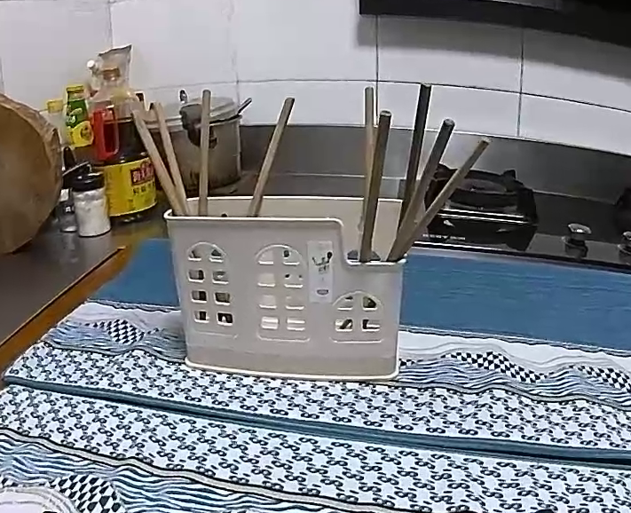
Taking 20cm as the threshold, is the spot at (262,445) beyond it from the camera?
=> Yes.
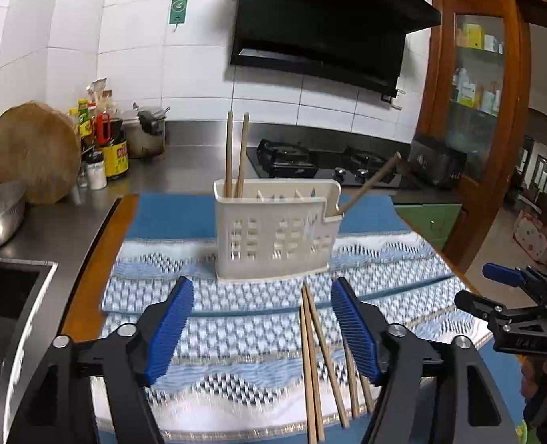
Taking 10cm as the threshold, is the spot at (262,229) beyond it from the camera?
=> Yes.
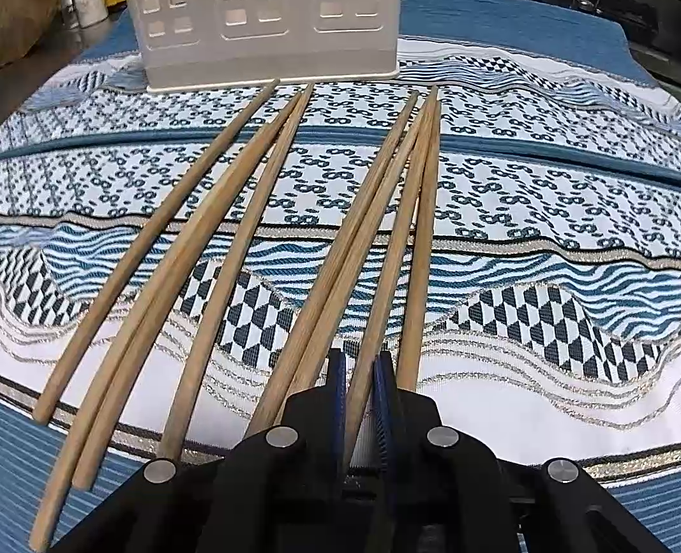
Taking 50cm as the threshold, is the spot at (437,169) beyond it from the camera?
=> No.
